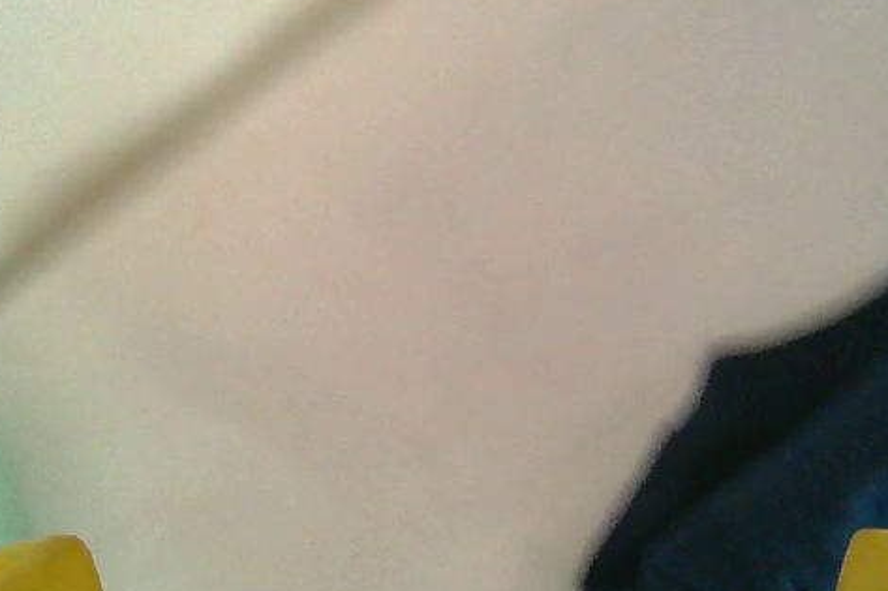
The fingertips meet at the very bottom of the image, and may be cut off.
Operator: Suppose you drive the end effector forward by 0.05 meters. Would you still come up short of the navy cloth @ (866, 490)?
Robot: Yep
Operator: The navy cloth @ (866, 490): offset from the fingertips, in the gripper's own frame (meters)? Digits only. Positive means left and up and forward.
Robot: -0.096, -0.044, 0.069
